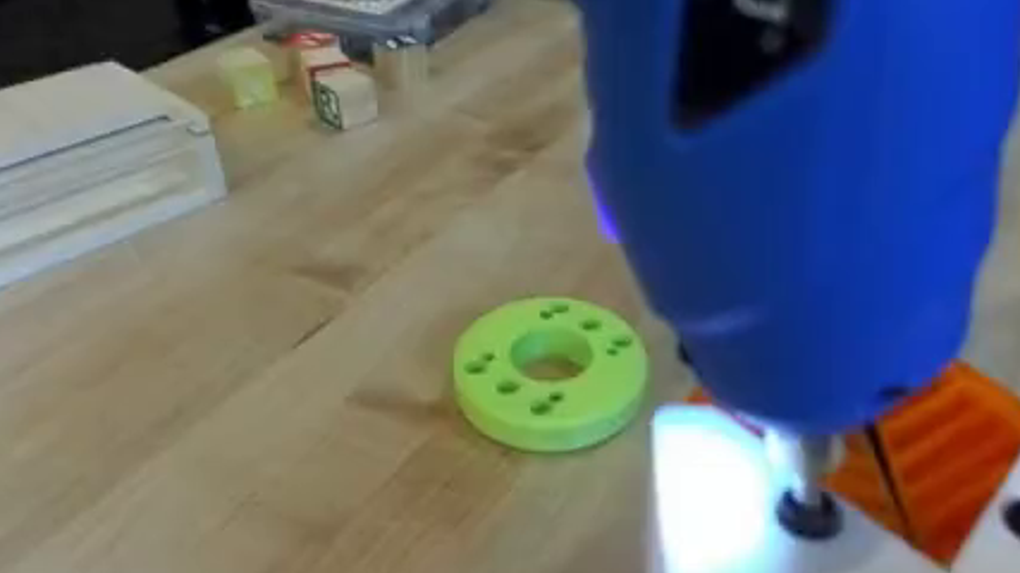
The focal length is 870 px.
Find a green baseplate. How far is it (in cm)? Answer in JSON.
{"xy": [548, 366], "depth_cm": 41.1}
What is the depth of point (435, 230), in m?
0.51
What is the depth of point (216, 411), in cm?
38.3
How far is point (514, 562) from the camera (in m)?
0.33
